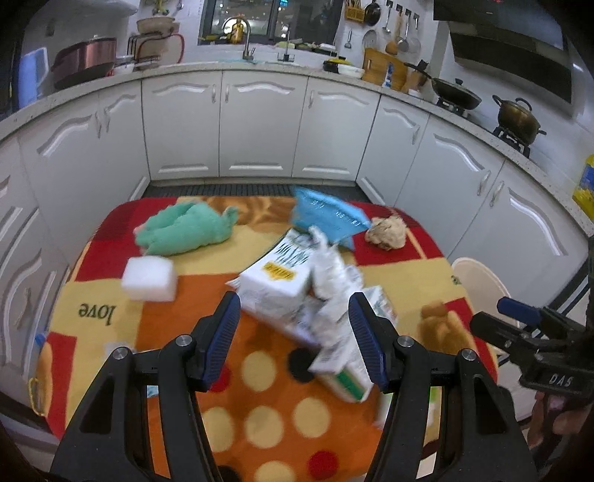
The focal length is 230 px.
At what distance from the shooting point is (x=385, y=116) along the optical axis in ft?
3.641

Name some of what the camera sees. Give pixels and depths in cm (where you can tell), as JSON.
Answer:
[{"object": "green-white pack", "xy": [347, 382], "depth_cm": 14.6}, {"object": "table", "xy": [260, 419], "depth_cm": 14.4}, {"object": "printed carton", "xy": [379, 308]}]

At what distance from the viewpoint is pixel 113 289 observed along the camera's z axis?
0.202 meters

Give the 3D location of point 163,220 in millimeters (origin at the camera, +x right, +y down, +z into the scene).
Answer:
(-162, -29, 252)

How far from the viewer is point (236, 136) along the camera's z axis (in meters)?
1.155

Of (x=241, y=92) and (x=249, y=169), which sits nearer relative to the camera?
(x=241, y=92)

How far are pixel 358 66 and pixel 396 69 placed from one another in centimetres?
30.9

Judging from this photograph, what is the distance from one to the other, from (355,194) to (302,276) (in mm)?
1394

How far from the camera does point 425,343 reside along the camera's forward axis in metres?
0.213

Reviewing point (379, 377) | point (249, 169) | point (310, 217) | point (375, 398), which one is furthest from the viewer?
point (249, 169)

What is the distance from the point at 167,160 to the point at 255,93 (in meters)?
0.635

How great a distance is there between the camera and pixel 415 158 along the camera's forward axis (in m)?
0.939

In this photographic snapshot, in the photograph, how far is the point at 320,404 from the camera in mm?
160

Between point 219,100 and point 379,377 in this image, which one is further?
point 219,100

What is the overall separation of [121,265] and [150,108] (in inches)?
44.98

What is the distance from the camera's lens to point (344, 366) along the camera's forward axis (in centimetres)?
14.7

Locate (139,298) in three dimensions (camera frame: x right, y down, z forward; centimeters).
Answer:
(-16.3, 5.8, 19.7)

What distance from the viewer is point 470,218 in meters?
0.675
